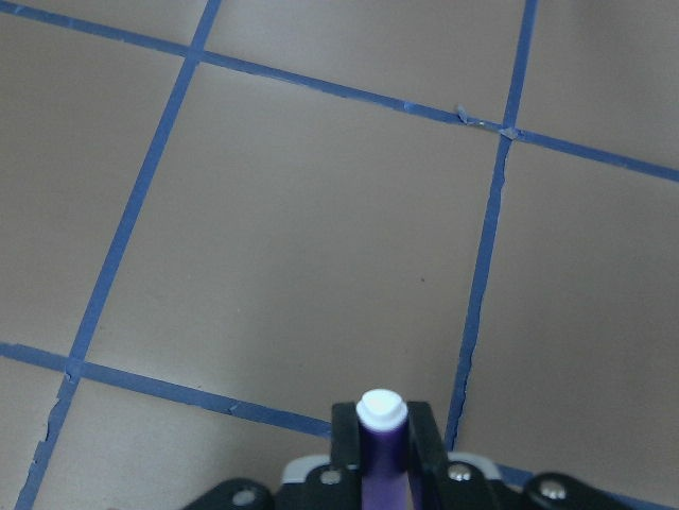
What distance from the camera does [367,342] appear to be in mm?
325

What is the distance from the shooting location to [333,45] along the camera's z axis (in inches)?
15.08

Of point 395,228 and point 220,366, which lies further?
point 395,228

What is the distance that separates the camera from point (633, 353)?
334 mm

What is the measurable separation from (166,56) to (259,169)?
0.384 feet

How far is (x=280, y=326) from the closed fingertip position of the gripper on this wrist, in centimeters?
17.3

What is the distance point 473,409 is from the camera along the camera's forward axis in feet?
1.042

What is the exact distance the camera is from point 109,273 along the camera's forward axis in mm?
327

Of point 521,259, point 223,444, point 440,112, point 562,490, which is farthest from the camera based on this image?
point 440,112

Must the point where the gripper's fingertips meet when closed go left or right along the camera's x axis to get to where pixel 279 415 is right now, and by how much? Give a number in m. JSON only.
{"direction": "left", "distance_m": 0.052}

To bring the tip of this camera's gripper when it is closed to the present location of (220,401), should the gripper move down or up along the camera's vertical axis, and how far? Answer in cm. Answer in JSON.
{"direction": "down", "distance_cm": 3.3}

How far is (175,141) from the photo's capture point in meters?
0.354

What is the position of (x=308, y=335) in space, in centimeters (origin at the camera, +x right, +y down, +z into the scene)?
(-2.2, 5.1, 32.4)

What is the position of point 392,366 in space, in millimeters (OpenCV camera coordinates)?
(32, 71, 322)

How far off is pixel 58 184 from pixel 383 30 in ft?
0.877

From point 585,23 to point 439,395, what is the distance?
1.060 ft

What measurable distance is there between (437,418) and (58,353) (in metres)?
0.245

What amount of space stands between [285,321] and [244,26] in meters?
0.233

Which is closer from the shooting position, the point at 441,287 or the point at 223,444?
the point at 223,444

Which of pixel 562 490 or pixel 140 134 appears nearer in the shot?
pixel 562 490

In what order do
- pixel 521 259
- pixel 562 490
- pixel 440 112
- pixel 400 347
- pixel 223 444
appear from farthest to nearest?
pixel 440 112 > pixel 521 259 > pixel 400 347 > pixel 223 444 > pixel 562 490

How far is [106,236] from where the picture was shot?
333mm

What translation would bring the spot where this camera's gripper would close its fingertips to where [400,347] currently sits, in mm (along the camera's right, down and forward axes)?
(26, 3, 165)

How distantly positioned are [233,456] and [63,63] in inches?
12.15

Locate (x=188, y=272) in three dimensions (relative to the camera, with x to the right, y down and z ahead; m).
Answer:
(-0.103, 0.010, 0.330)

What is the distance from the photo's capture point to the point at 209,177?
13.73 inches

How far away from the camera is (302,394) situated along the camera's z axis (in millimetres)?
314
